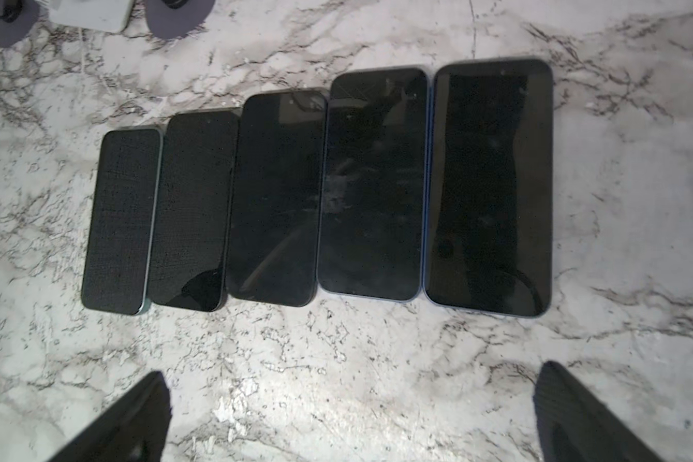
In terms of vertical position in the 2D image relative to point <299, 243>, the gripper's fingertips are further down.
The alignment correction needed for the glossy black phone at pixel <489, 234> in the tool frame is 9.7cm to the right and 2.7cm down.
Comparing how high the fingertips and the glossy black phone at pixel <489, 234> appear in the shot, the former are lower.
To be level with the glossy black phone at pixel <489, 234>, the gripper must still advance 11.5cm.
